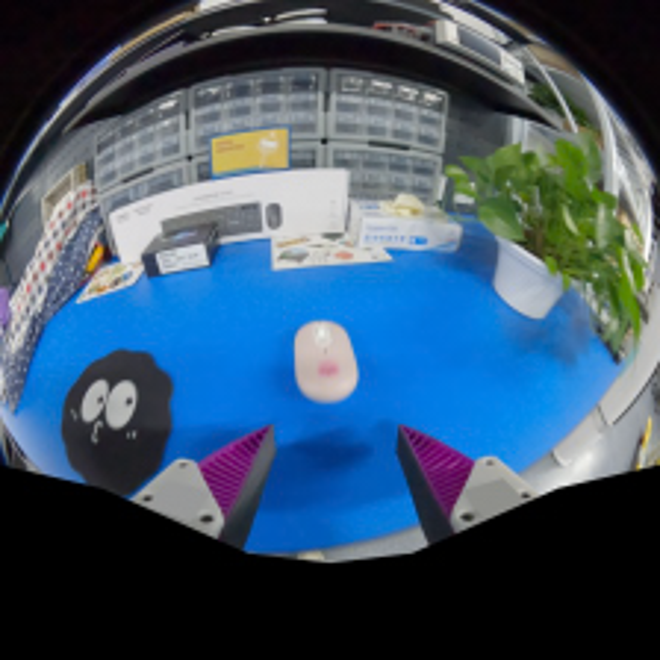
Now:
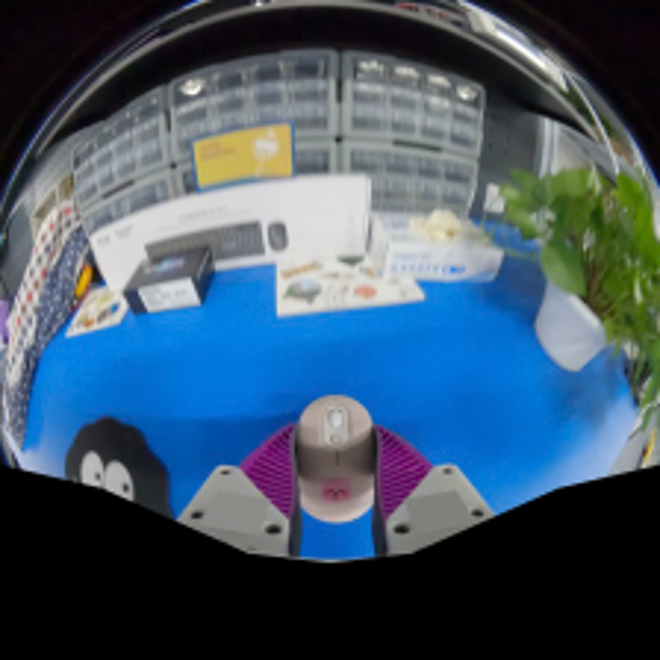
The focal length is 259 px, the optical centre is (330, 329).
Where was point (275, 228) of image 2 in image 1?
[272, 209]
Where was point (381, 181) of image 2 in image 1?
[359, 174]
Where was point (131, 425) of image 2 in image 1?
[143, 351]
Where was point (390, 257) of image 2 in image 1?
[363, 229]
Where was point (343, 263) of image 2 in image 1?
[326, 238]
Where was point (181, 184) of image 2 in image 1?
[195, 173]
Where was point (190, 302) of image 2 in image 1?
[200, 263]
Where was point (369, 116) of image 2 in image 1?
[349, 122]
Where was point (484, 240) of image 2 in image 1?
[445, 218]
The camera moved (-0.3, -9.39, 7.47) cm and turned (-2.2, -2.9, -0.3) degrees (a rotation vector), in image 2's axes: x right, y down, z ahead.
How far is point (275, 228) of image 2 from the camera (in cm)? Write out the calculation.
In image 1: (272, 209)
Lens distortion: too large to triangulate
Depth by eye ~ 38.1 cm
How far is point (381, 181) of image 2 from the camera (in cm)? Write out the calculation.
In image 1: (359, 174)
Lens distortion: too large to triangulate
Depth by eye ~ 40.7 cm
